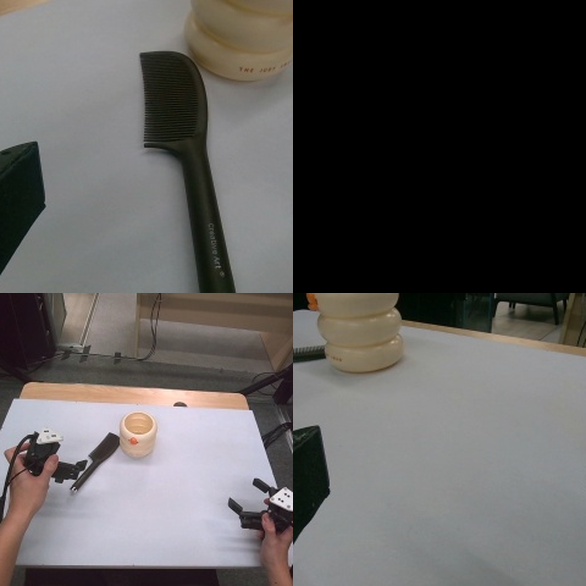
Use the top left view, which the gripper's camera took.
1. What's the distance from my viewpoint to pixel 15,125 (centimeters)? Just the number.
20.7
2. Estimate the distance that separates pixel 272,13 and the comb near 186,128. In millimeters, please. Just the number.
97
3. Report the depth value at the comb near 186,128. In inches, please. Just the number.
7.9
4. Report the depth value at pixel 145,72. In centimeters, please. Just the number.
23.7
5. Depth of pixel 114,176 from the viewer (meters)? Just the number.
0.190
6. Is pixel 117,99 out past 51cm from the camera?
No
